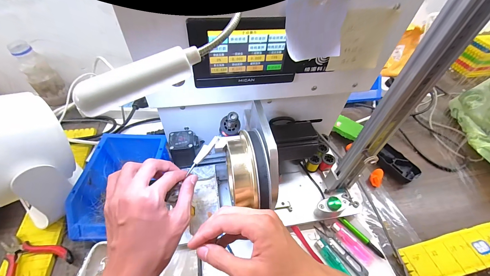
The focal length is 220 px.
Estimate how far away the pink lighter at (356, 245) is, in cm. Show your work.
Edges: (332, 225), (373, 263)
Actual size: about 9.9 cm
Size in pixels = sqrt((373 - 332)^2 + (263 - 225)^2) = 56 px
Distance = focal length * actual size / size in pixels = 220 * 9.9 / 56 = 38.9 cm
